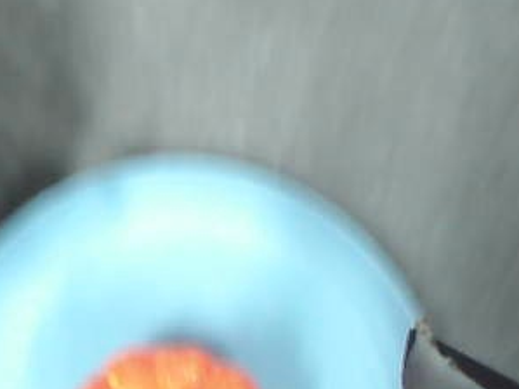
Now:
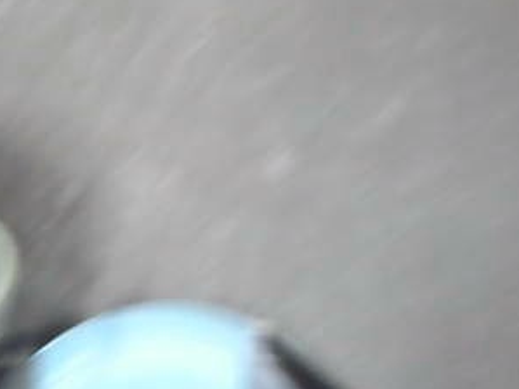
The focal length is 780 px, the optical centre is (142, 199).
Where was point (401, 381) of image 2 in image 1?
[490, 261]
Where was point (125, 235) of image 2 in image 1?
[130, 53]
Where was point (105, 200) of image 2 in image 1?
[101, 3]
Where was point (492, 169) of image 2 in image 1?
out of view
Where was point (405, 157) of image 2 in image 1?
out of view
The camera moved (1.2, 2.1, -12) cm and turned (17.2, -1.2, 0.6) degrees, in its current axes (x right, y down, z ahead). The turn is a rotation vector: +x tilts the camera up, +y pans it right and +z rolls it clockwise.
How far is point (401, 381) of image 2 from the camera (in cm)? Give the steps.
In image 1: (490, 261)
Lens distortion: small
Without the rotation = (490, 261) rotated by (-17.2, 1.2, -0.6) degrees = (538, 508)
Parallax in x = 538 - 401 = 137 px
Pixels from centre = 538 - 142 = 396 px
Depth = (focal length · move right - pixels from centre · move ahead) / parallax = (780 · 1.2 - 396 · (-12)) / 137 = (936 - (-4752)) / 137 = 5688 / 137 = 41.5 cm
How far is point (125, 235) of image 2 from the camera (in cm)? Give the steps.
In image 1: (130, 53)
Lens distortion: small
Without the rotation = (130, 53) rotated by (-17.2, 1.2, -0.6) degrees = (146, 289)
Parallax in y = 289 - 235 = 54 px
Pixels from centre = 289 - 199 = 90 px
Depth = (focal length · move down - pixels from centre · move ahead) / parallax = (780 · 2.1 - 90 · (-12)) / 54 = (1638 - (-1080)) / 54 = 2718 / 54 = 50.3 cm
